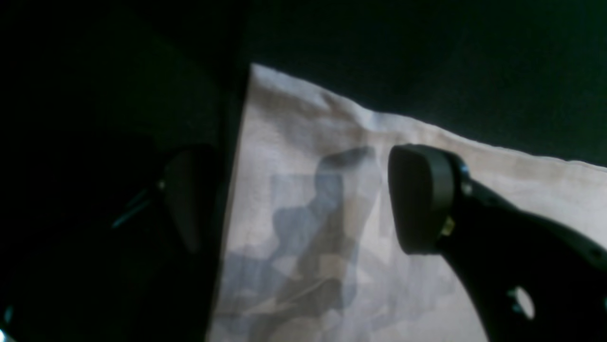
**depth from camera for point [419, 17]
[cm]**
13.3cm.

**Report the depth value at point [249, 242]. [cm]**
13.4cm.

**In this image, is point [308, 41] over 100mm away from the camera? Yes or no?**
Yes.

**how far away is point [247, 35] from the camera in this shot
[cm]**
11.8cm.

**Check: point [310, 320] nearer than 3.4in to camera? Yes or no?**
No.

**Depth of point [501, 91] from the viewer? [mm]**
150mm.

